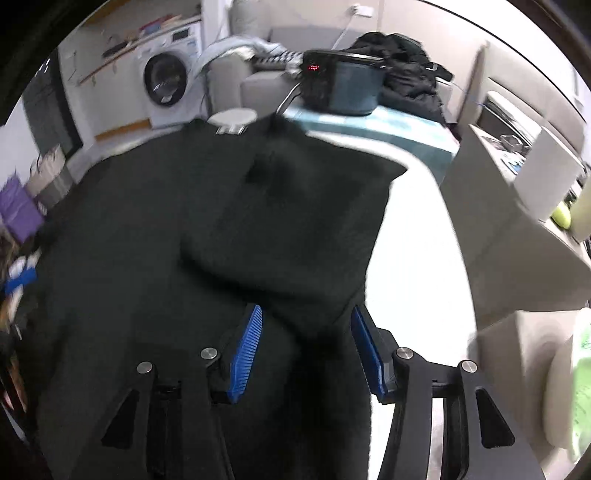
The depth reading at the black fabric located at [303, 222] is 8.0 in.
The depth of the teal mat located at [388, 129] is 23.0 in.
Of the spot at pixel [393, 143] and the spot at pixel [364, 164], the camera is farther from the spot at pixel [393, 143].
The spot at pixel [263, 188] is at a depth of 9.5 in.
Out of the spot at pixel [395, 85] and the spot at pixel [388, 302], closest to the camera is the spot at pixel [388, 302].
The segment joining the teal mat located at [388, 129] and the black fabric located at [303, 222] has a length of 22.8 in.
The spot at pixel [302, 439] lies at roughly 4.8 in from the camera.
